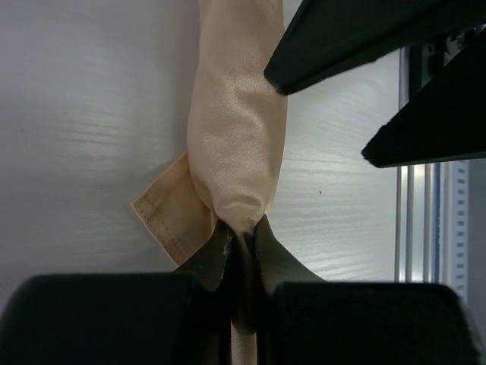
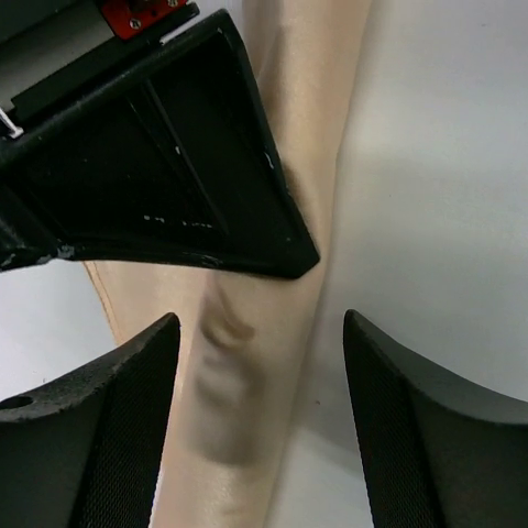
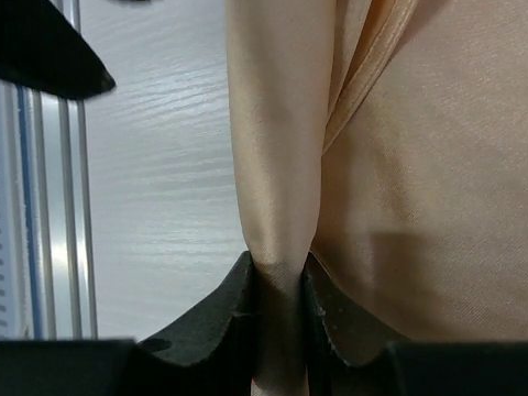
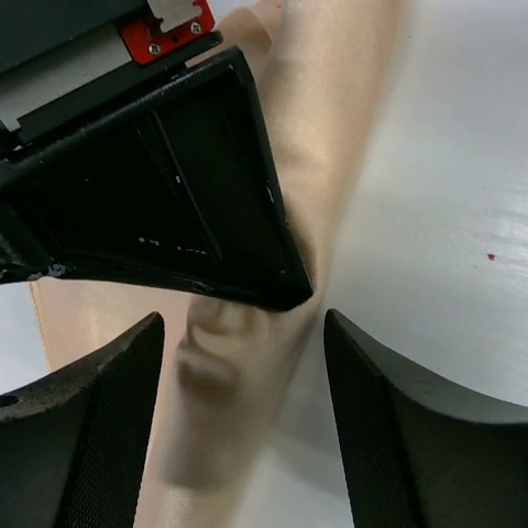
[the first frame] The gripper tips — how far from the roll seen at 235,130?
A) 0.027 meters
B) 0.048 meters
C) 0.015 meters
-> B
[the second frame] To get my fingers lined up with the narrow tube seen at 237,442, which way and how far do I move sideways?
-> left: 0.008 meters
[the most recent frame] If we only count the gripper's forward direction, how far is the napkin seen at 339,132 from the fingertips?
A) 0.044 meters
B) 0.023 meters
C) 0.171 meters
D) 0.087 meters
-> A
